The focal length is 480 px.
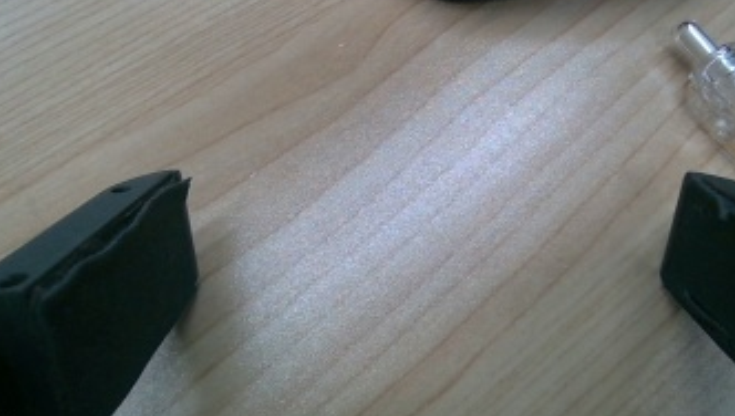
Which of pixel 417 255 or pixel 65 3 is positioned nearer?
pixel 417 255

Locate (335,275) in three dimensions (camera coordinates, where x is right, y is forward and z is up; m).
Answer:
(-0.006, 0.098, -0.014)

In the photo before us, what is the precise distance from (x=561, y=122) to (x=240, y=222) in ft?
0.247

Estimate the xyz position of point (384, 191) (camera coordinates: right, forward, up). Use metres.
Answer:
(0.004, 0.104, 0.004)

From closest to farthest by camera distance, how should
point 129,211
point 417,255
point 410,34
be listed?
1. point 129,211
2. point 417,255
3. point 410,34

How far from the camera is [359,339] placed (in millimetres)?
93

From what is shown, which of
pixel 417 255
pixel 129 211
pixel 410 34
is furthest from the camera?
pixel 410 34

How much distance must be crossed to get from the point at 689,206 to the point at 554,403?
0.042 m

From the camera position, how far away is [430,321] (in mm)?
94

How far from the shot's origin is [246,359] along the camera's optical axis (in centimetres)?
9.3

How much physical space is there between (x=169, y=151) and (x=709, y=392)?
120mm

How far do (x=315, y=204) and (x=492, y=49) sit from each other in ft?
0.191

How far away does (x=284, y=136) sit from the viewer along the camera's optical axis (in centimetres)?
11.0

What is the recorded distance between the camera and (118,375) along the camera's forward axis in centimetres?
6.9

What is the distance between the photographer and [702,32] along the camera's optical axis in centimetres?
10.6

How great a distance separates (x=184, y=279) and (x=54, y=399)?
0.101 feet

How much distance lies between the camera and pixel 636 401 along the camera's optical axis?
8.6cm

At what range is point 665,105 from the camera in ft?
0.355

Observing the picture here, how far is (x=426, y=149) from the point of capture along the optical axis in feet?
0.352

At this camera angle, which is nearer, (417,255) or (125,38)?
(417,255)

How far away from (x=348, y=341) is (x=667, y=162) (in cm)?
8.0

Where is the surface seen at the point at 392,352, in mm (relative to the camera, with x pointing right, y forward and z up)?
(5, 92, -28)
